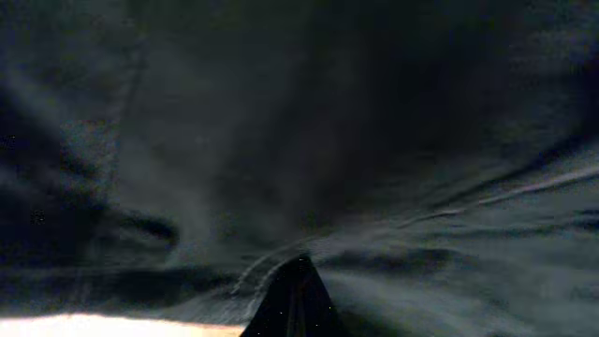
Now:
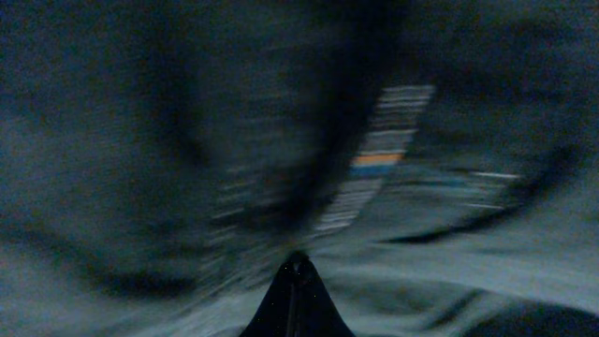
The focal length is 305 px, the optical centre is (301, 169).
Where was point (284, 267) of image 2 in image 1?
on the gripper
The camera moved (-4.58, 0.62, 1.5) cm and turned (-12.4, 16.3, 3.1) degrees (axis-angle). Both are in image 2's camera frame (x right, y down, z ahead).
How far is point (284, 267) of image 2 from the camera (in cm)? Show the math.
Match in image 1: it moves with the camera, so can't triangulate
Estimated depth ≈ 8.6 cm
